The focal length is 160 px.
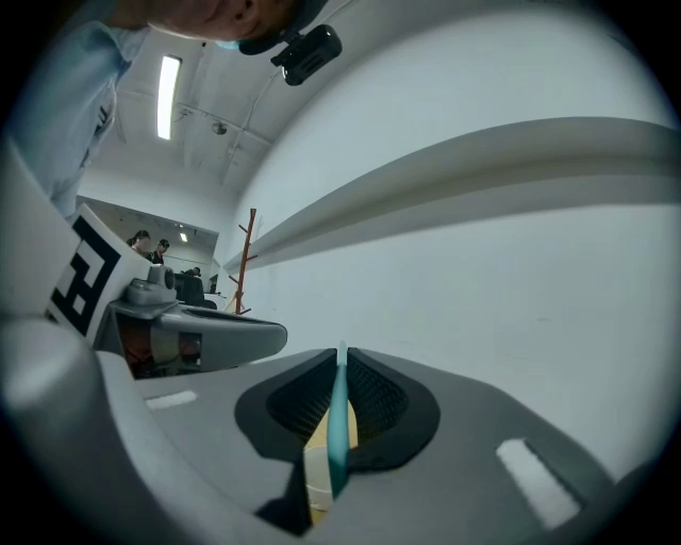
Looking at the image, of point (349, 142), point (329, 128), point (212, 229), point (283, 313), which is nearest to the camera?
point (349, 142)

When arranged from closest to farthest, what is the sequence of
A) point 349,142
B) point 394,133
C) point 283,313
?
point 394,133 < point 349,142 < point 283,313

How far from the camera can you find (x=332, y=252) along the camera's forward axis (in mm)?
722

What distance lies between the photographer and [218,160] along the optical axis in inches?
88.21

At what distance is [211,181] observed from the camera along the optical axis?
2564 millimetres

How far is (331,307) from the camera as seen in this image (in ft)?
2.180

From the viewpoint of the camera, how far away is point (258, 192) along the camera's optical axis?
1.490 m

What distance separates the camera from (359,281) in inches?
23.28

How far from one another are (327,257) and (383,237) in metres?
0.294

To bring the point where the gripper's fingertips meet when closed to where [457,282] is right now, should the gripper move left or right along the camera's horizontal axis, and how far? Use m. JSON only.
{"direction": "right", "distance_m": 0.307}

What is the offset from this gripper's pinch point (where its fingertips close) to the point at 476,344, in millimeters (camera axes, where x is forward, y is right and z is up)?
(199, 335, -129)

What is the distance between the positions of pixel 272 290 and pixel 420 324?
984 millimetres

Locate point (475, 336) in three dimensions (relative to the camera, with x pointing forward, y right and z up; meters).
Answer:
(0.312, 0.326, -0.164)

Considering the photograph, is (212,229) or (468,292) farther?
(212,229)

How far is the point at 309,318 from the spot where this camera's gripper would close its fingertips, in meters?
0.690

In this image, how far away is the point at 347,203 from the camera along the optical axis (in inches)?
24.16

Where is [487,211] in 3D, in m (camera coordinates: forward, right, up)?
(0.329, 0.390, 0.158)

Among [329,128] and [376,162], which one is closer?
[376,162]

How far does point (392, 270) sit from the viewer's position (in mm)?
507

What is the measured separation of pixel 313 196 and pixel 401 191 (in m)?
0.347

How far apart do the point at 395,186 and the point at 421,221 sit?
0.482 feet

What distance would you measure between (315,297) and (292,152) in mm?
1064

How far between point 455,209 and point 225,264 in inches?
113.18

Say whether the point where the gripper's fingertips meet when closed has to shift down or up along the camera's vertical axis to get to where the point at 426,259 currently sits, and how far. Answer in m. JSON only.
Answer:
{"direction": "up", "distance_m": 0.085}

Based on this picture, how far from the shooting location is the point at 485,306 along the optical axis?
12.18 inches

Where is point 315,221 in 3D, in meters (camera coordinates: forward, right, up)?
(0.793, -0.136, 0.246)

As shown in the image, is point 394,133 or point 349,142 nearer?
point 394,133
